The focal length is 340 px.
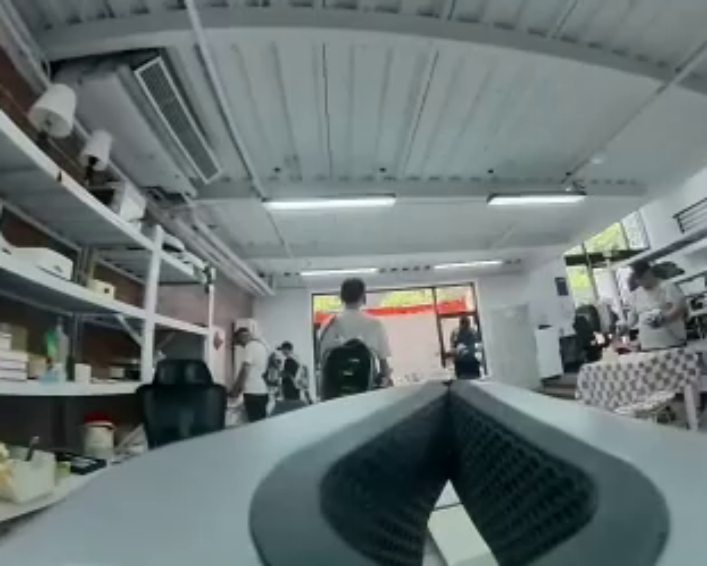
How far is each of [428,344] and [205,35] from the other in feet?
20.530

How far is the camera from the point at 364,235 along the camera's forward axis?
196.51 inches

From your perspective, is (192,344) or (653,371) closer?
(653,371)

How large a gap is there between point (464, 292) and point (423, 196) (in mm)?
3820

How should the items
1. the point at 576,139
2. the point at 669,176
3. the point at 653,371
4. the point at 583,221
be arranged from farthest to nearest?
1. the point at 583,221
2. the point at 669,176
3. the point at 576,139
4. the point at 653,371

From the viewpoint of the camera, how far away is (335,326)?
89.93 inches

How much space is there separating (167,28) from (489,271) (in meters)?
6.378

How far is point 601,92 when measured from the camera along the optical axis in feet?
6.458

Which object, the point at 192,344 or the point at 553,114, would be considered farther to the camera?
the point at 192,344

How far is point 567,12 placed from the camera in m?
1.361

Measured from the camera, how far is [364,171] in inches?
132.33

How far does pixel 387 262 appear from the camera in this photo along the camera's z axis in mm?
5518

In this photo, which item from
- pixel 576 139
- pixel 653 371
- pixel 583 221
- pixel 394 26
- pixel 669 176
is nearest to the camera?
pixel 394 26

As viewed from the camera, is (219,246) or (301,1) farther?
(219,246)

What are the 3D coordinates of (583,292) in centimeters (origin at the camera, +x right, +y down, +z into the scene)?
(475.3, 35.5, 619.6)

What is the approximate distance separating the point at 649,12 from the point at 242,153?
10.602ft

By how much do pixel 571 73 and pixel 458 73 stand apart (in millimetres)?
884

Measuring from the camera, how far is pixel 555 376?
20.215ft

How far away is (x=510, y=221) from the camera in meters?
4.578

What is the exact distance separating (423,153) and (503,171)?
1023 mm

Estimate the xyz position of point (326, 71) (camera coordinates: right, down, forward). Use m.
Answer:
(-0.241, -1.393, 2.059)

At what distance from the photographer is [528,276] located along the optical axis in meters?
6.400

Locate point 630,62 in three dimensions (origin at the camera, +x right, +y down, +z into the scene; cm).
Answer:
(189.0, -151.8, 155.1)
